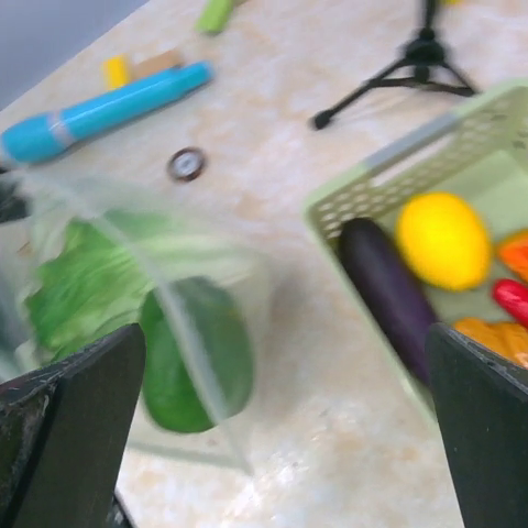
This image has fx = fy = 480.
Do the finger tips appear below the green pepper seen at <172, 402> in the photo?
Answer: No.
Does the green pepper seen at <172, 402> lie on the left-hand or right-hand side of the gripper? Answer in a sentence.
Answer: To bring the tool in line with the green pepper seen at <172, 402>, nudge it left.
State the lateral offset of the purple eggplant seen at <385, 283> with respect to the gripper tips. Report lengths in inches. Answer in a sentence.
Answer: Measured left/right from the fingertips, the purple eggplant seen at <385, 283> sits 2.8 inches right.
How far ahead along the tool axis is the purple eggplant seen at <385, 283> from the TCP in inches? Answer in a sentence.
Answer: Along the tool axis, the purple eggplant seen at <385, 283> sits beyond the tool tip by 5.8 inches.
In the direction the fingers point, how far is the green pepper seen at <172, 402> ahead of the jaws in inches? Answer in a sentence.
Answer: Only counting the approach direction, the green pepper seen at <172, 402> is forward of the fingertip plane by 1.5 inches.
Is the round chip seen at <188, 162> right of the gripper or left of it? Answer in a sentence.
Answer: With the gripper as reference, the round chip seen at <188, 162> sits to the left.
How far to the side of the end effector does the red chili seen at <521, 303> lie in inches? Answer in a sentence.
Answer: The side offset from the fingertips to the red chili seen at <521, 303> works out to 6.9 inches right.
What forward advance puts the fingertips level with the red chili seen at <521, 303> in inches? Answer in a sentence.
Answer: The remaining forward travel before the fingers are even with the red chili seen at <521, 303> is 5.1 inches.
